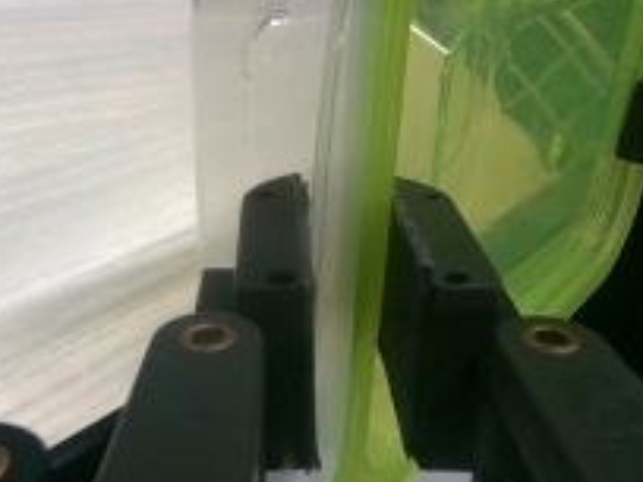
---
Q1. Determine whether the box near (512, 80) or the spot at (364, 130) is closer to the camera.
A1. the spot at (364, 130)

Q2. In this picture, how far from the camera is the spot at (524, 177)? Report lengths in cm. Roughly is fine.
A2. 21 centimeters

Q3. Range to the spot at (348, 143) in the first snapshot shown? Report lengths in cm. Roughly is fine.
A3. 10 centimeters

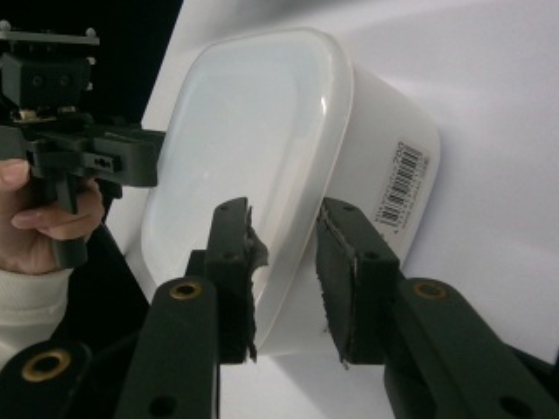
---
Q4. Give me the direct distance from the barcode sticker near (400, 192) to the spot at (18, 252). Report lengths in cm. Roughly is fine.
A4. 28 centimeters

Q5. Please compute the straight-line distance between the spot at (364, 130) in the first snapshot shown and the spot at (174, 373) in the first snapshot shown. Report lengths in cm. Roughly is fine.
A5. 5 centimeters

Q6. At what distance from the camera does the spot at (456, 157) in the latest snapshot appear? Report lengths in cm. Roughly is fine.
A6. 14 centimeters

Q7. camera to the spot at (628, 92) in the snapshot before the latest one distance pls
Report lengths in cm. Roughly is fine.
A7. 20 centimeters

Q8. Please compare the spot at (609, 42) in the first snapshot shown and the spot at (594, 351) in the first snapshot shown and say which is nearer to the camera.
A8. the spot at (594, 351) in the first snapshot shown

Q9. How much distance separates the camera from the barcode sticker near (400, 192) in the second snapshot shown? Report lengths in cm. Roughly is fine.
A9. 13 centimeters

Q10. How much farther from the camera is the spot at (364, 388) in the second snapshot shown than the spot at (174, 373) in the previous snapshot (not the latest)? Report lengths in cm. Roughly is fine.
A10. 8 centimeters

